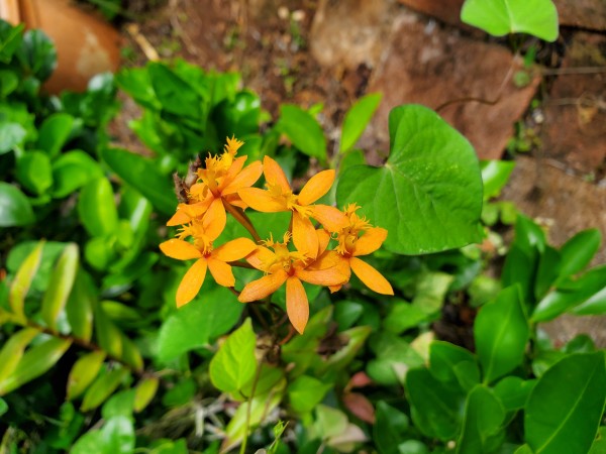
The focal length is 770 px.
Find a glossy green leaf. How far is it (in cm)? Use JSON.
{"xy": [420, 186], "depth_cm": 28.6}
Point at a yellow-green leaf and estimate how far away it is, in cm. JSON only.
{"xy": [60, 285], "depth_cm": 34.6}
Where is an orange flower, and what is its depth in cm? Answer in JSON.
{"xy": [206, 252], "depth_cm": 24.0}
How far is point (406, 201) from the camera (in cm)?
28.3
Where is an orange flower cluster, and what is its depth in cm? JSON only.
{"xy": [271, 253], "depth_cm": 23.7}
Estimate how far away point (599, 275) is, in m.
0.345
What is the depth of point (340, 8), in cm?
49.8
